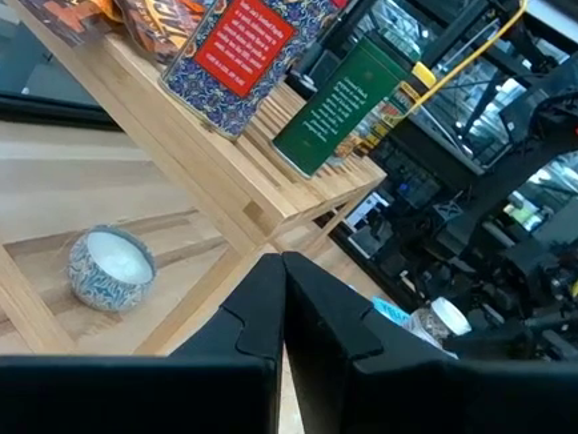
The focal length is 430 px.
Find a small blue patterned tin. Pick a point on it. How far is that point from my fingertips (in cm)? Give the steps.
Where the fingertips would meet: pixel (272, 275), depth ≈ 11.0 cm
Small blue patterned tin: pixel (269, 15), depth ≈ 18.7 cm
Ahead = object depth − fingertip depth = 18.7 − 11.0 = 7.7 cm
Right of the fingertips ≈ 0.6 cm
Down from the fingertips ≈ -9.9 cm
Total distance = √(ahead² + right² + down²) = √(7.7² + 0.6² + (-9.9)²) = 12.6 cm
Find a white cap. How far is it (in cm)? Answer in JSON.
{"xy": [446, 312], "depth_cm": 46.6}
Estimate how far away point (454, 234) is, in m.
0.656
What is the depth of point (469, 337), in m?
0.450
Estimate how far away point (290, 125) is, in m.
0.238
